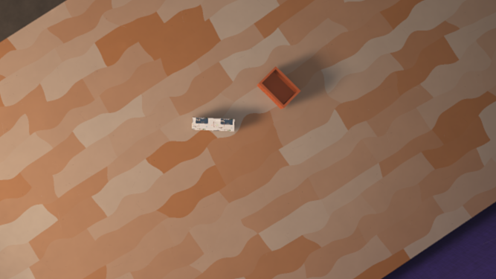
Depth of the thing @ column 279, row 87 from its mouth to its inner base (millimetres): 36mm
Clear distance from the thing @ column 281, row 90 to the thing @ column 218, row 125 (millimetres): 87mm
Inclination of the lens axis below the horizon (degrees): 86°
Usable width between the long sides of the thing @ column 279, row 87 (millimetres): 41mm
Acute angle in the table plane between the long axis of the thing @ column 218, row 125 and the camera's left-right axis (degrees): 2°
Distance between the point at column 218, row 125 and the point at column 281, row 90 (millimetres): 157mm
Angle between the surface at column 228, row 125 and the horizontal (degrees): 0°
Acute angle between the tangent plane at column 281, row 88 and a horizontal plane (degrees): 0°
